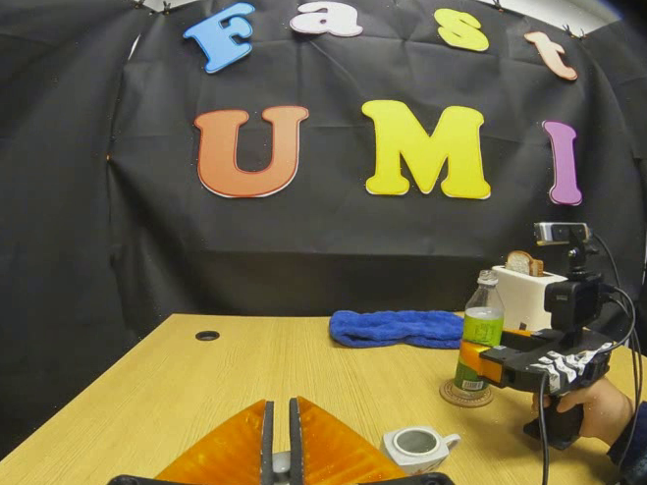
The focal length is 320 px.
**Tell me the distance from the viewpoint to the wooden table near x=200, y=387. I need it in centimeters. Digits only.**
40.3

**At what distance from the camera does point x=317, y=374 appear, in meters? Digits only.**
0.483

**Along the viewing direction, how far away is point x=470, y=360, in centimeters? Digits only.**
37.6

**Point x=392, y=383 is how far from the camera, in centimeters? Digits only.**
45.6

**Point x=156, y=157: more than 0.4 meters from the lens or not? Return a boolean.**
true

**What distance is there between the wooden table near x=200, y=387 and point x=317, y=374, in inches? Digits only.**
7.7

